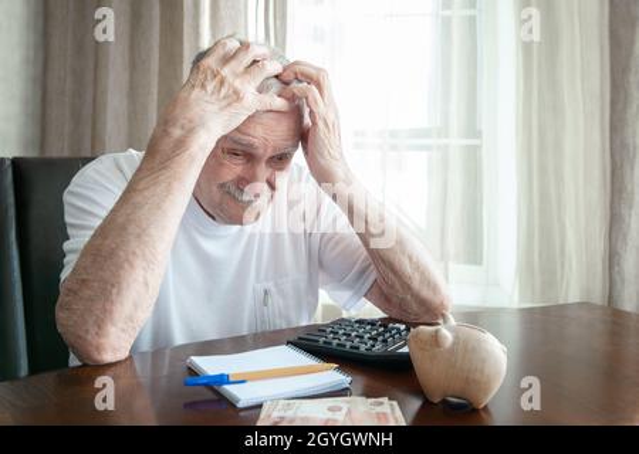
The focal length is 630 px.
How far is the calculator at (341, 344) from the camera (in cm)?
97.1
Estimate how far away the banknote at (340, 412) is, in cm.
71.7
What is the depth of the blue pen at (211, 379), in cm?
79.2
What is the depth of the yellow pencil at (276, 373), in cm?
83.0
